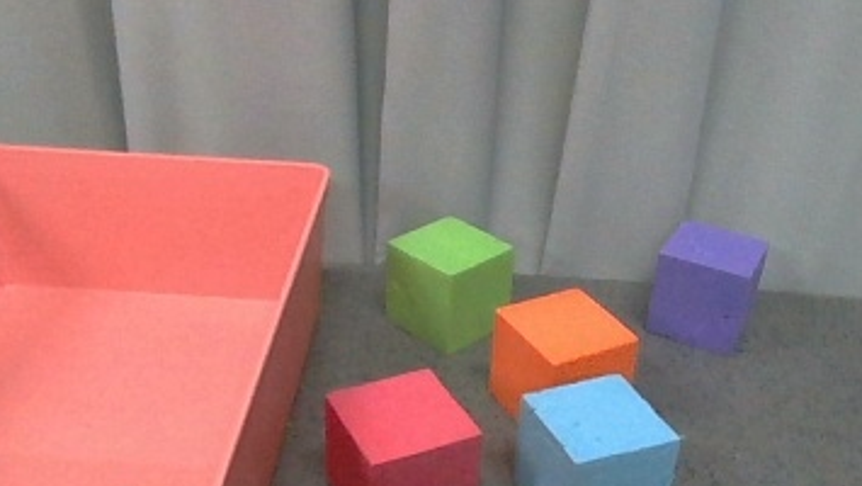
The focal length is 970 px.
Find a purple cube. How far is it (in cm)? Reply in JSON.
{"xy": [707, 263], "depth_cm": 63.3}
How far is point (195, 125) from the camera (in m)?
0.681
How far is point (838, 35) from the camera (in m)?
0.624
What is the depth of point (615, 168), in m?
0.680
